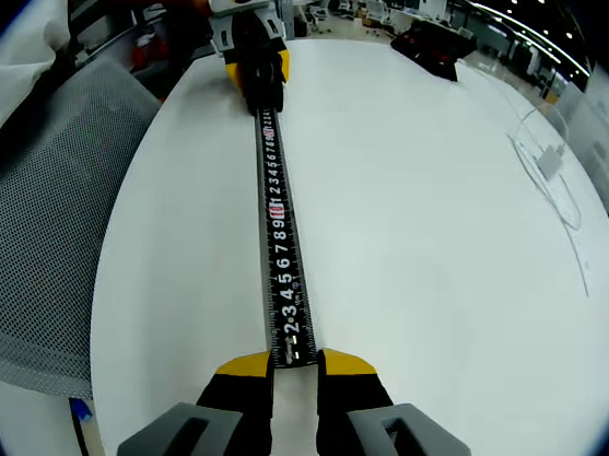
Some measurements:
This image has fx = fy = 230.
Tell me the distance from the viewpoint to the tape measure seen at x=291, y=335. About 11.5 cm.
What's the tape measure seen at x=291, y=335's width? About 2.3 cm.
